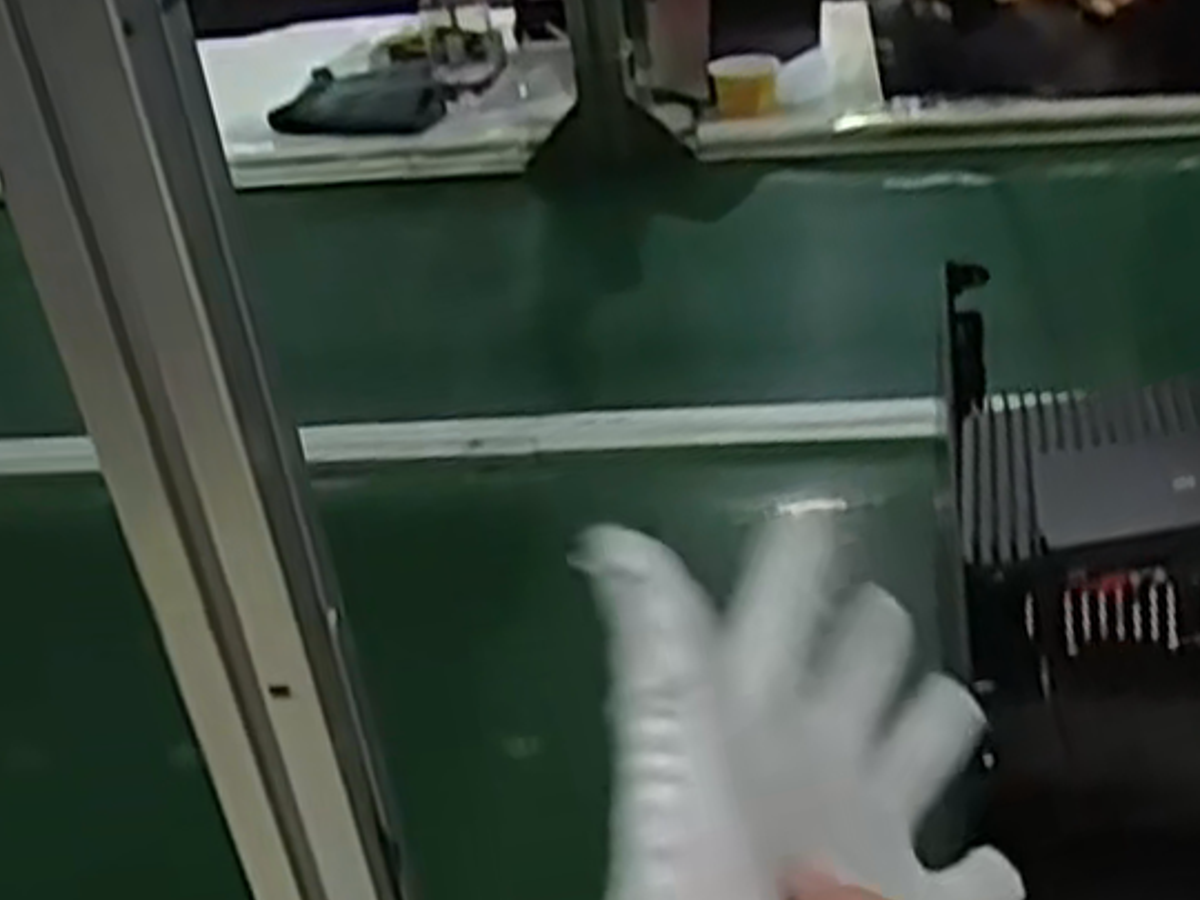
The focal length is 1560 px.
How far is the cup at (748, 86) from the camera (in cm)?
128.3
